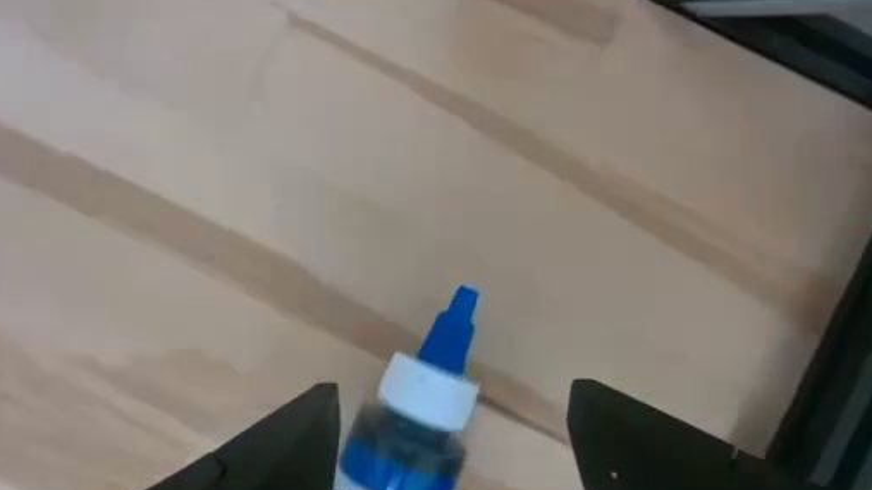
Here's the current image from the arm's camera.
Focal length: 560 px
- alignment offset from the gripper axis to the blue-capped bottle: 1.5 cm to the left; 3.5 cm down
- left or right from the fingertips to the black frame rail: right
